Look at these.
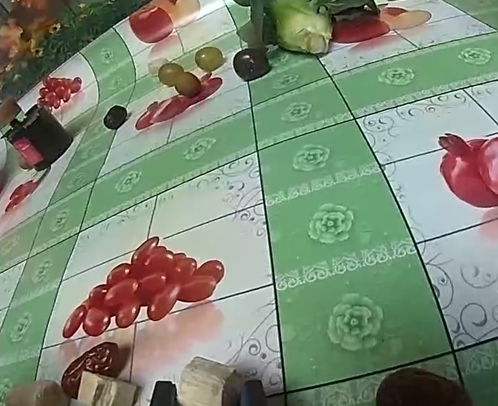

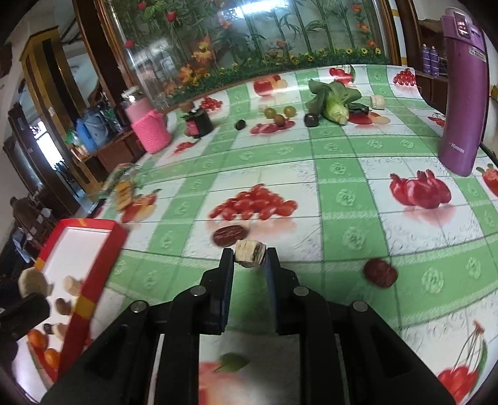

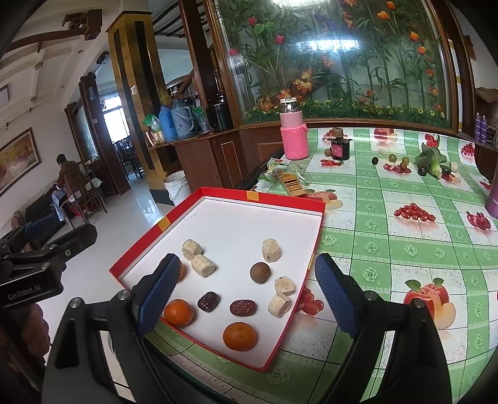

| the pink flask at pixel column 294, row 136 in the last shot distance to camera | 51.1 cm |
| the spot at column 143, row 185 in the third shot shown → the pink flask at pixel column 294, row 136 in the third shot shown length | 329.1 cm |
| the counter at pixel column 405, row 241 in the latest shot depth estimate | 21.1 cm |
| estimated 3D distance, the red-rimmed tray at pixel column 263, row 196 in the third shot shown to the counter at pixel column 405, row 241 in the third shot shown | 25.9 cm |
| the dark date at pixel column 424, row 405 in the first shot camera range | 9.1 cm |
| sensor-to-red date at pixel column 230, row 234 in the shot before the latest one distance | 18.5 cm |
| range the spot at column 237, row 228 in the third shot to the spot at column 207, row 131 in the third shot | 142.0 cm |
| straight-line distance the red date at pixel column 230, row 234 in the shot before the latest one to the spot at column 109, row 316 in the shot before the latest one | 16.9 cm |
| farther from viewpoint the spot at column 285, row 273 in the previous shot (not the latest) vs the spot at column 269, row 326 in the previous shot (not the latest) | the spot at column 269, row 326 in the previous shot (not the latest) |
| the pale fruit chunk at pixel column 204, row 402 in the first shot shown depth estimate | 10.2 cm |
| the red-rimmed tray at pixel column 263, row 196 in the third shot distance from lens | 34.8 cm |
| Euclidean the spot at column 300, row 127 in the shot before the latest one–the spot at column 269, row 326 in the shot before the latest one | 31.0 cm |
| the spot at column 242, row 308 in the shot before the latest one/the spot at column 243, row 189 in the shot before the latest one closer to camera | the spot at column 242, row 308 in the shot before the latest one |
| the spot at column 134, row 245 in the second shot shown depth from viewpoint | 22.0 cm |
